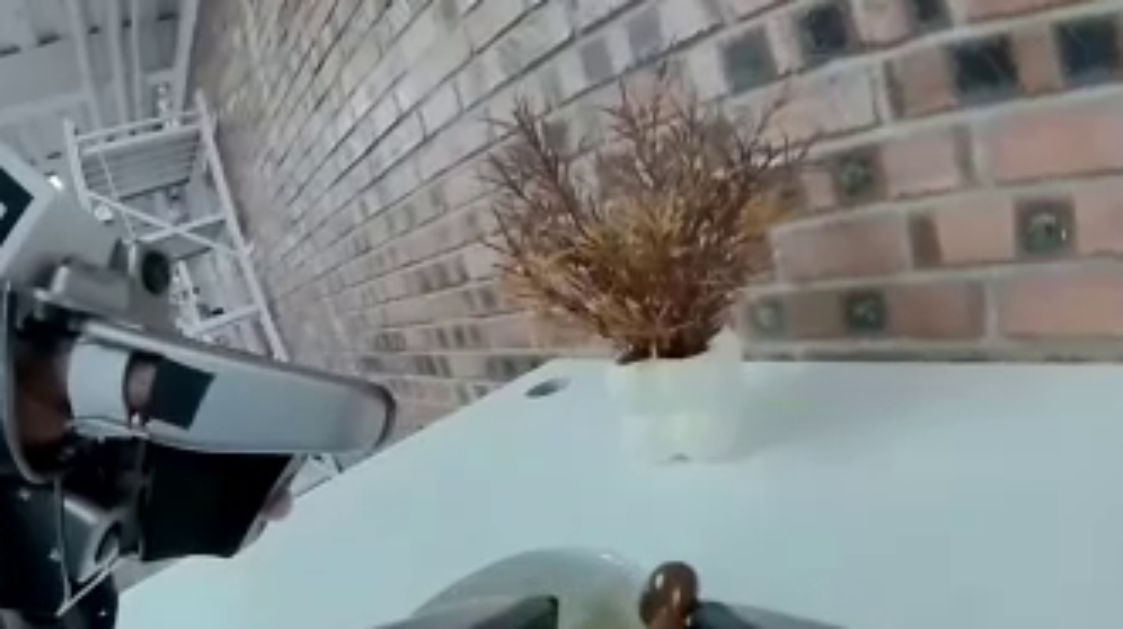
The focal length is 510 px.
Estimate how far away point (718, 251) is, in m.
0.299
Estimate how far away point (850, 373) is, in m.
0.430
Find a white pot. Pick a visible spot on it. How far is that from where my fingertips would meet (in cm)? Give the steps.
Where the fingertips would meet: at (597, 598), depth ≈ 10.7 cm
White pot: at (681, 407), depth ≈ 34.7 cm
Forward = object depth - fingertip depth = 34.7 - 10.7 = 24.0 cm
Right of the fingertips ≈ 4.3 cm
Down from the fingertips ≈ -1.9 cm
Straight-line distance = sqrt(forward^2 + right^2 + down^2) = sqrt(24.0^2 + 4.3^2 + (-1.9)^2) = 24.5 cm
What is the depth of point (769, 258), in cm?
47.2
